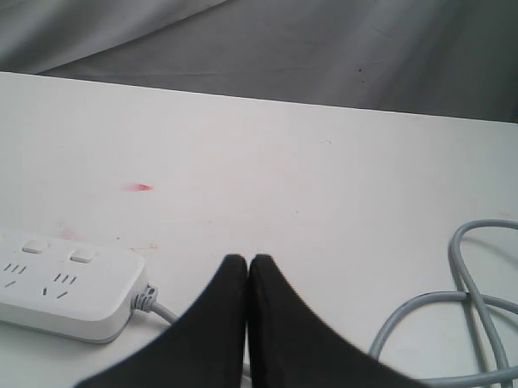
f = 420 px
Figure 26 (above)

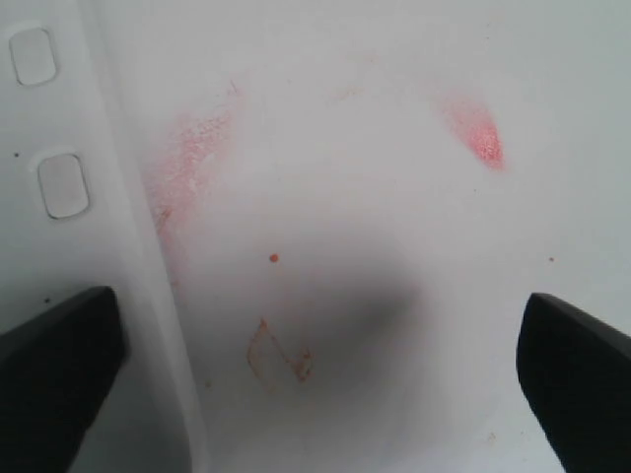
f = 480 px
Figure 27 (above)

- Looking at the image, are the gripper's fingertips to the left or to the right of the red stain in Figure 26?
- right
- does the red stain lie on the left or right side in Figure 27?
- right
